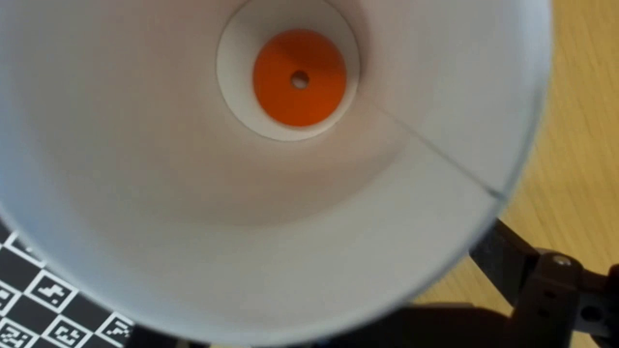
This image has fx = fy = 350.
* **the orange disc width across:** 38 mm
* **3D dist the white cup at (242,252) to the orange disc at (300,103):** 81 mm
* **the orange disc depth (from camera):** 147 mm
